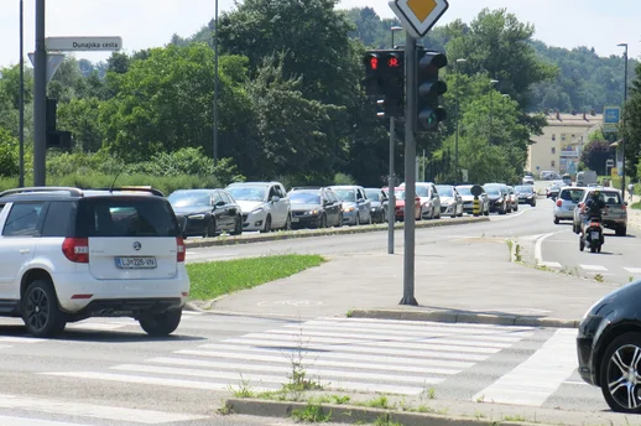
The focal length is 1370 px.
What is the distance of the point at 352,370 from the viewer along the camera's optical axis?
42.0 feet

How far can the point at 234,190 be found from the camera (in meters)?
50.6

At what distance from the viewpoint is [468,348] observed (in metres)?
15.2

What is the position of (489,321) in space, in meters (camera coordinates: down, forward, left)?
(1.48, 18.63, -2.30)

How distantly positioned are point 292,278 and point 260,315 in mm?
6028

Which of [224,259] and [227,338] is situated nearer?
[227,338]

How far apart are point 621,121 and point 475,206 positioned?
9711 mm

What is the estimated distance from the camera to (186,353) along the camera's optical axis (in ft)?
47.2

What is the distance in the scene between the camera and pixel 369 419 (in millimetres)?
9275

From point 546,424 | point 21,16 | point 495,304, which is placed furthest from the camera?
point 21,16

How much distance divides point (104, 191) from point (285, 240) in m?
28.8

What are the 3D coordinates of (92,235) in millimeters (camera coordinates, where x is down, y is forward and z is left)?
(270, 16143, 2692)

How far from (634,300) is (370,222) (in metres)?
51.9

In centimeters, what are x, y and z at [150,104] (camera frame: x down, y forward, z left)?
(-631, 7974, 991)

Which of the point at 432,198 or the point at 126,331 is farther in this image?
the point at 432,198

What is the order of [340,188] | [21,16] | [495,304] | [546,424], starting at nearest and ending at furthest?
[546,424]
[495,304]
[21,16]
[340,188]

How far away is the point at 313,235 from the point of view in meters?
48.4

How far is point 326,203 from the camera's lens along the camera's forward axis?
5500 centimetres

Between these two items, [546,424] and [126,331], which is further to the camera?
[126,331]

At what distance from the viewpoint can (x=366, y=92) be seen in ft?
64.6

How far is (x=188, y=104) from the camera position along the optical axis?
7916 centimetres

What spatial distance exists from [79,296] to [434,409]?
7522mm

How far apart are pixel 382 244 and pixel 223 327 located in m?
25.1
